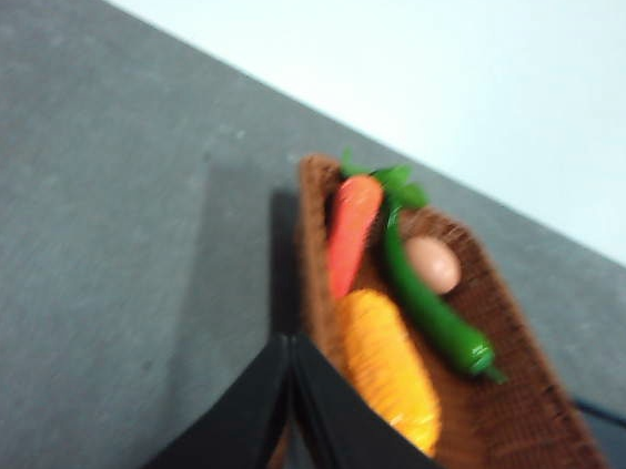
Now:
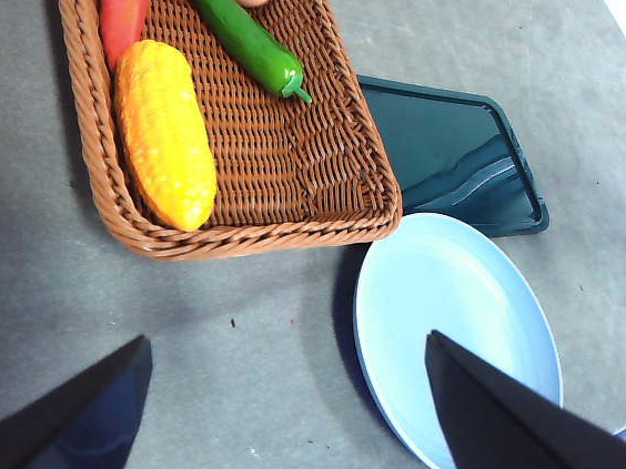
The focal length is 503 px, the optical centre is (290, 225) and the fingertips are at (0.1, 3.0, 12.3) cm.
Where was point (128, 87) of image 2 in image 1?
[348, 321]
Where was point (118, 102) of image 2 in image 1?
[339, 331]
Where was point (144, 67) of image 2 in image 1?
[365, 308]
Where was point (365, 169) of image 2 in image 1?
[573, 466]
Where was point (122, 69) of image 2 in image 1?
[342, 308]
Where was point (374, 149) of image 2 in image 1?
[581, 443]
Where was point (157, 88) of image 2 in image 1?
[379, 324]
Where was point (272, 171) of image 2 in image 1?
[456, 451]
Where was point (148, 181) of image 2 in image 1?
[374, 401]
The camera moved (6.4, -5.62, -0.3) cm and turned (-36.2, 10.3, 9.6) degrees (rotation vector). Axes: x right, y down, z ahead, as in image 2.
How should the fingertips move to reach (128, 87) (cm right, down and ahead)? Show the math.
Same point in image 1: (348, 321)
Lens distortion: small
Without the rotation = (348, 321) rotated by (36.2, -10.3, -9.6) degrees = (243, -17)
Shift in x = 243 - 128 = 115 px
Pixels from centre = 243 - 290 = -47 px
Depth = (focal length * move right - pixels from centre * move ahead) / shift = (503 * 6.4 - (-47) * (-0.3)) / 115 = (3219.2 - 14.1) / 115 = 3205.1 / 115 = 27.9 cm
Right of the camera = (x - centre x) * depth / focal length = (128 - 290) * 27.9 / 503 = -9.0 cm
Down from the camera = (y - centre y) * depth / focal length = (87 - 225) * 27.9 / 503 = -7.7 cm
Offset = (right, down, depth) - fingertips = (-9.0, -7.7, 27.9) - (0.1, 3.0, 12.3) = (-9.1, -10.7, 15.6) cm
If I closed now, would that point be between the fingertips? no
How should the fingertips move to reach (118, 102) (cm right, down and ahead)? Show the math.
Same point in image 1: (339, 331)
Lens distortion: small
Without the rotation = (339, 331) rotated by (36.2, -10.3, -9.6) degrees = (235, -4)
Shift in x = 235 - 118 = 117 px
Pixels from centre = 235 - 290 = -55 px
Depth = (focal length * move right - pixels from centre * move ahead) / shift = (503 * 6.4 - (-55) * (-0.3)) / 117 = (3219.2 - 16.5) / 117 = 3202.7 / 117 = 27.4 cm
Right of the camera = (x - centre x) * depth / focal length = (118 - 290) * 27.4 / 503 = -9.4 cm
Down from the camera = (y - centre y) * depth / focal length = (102 - 225) * 27.4 / 503 = -6.7 cm
Offset = (right, down, depth) - fingertips = (-9.4, -6.7, 27.4) - (0.1, 3.0, 12.3) = (-9.5, -9.7, 15.1) cm
If I closed now, would that point be between the fingertips? no
